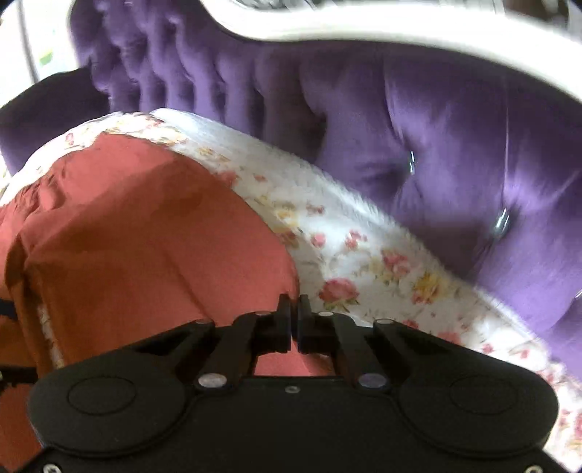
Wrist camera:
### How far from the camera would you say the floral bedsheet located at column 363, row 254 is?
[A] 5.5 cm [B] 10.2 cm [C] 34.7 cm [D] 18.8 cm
[D] 18.8 cm

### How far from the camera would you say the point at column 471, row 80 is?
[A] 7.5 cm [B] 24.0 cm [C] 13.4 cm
[C] 13.4 cm

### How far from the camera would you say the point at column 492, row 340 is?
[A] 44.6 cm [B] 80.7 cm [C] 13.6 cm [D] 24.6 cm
[C] 13.6 cm

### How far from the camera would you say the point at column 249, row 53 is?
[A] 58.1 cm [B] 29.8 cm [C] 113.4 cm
[B] 29.8 cm

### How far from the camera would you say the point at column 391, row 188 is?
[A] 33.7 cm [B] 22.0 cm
[B] 22.0 cm

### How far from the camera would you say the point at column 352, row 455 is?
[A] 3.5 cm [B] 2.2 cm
[A] 3.5 cm

